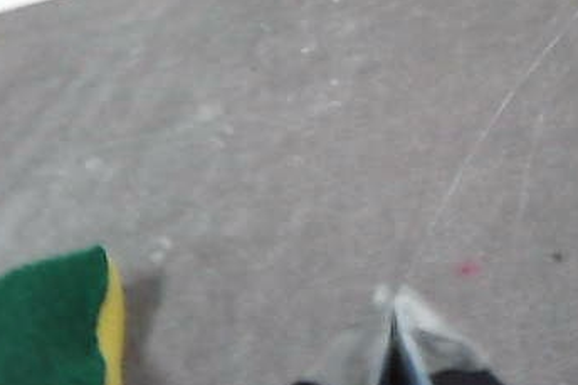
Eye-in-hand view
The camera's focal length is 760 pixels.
- lateral move to align with the cloth at (26, 374): 0.13 m left
- Tool tip up/down in camera frame to the cloth at (26, 374): down
- fingertip plane to the cloth at (26, 374): 0.12 m
